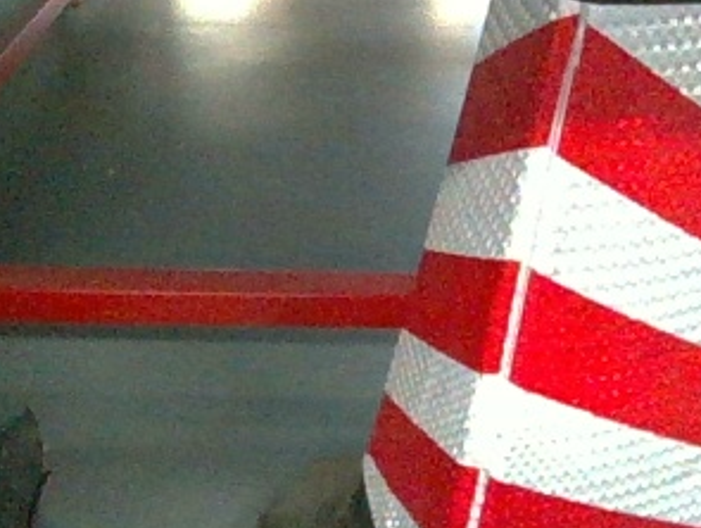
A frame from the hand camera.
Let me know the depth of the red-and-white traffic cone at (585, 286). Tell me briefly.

50.8cm or so.

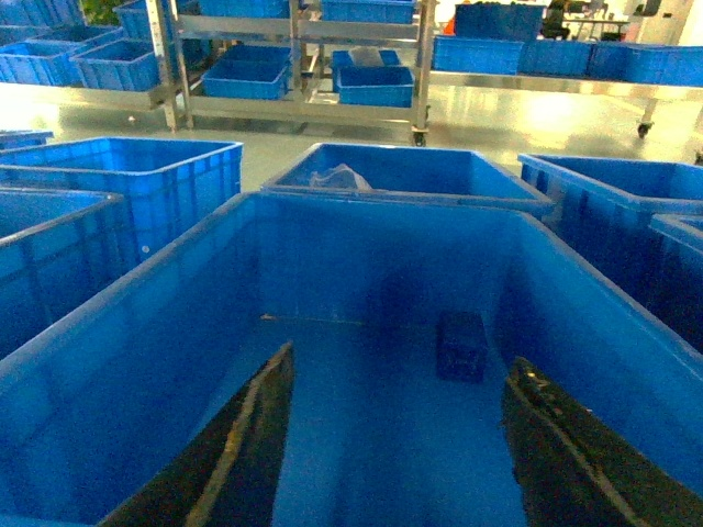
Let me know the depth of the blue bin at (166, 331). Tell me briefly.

30.6cm or so.

